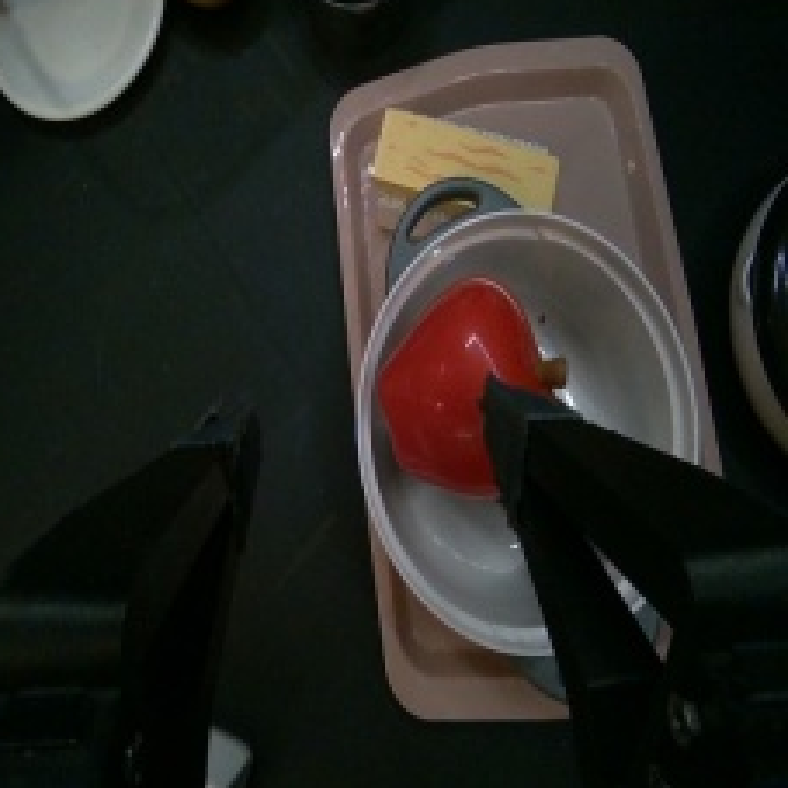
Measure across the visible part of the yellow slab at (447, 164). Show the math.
Physical size ~ 7.5 cm
Opposite edges: (377, 147), (552, 191)
Size in the image = sqrt((552 - 377)**2 + (191 - 147)**2) = 180 px
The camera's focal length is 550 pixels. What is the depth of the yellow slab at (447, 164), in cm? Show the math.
Distance = focal length * physical size / size in the image = 550 * 7.5 / 180 = 22.9 cm
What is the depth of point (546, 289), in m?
0.224
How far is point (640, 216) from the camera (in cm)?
25.4
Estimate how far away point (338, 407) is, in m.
0.260
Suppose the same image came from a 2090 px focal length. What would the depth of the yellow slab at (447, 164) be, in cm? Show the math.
Distance = focal length * physical size / size in the image = 2090 * 7.5 / 180 = 87.1 cm
